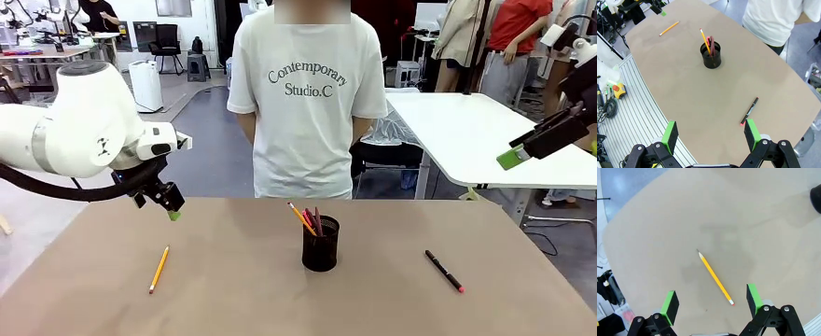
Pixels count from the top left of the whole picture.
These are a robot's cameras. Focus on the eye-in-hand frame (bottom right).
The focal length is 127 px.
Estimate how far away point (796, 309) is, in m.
0.275
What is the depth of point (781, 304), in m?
0.280
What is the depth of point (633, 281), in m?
0.327
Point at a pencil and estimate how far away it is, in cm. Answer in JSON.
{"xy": [715, 277], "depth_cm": 28.8}
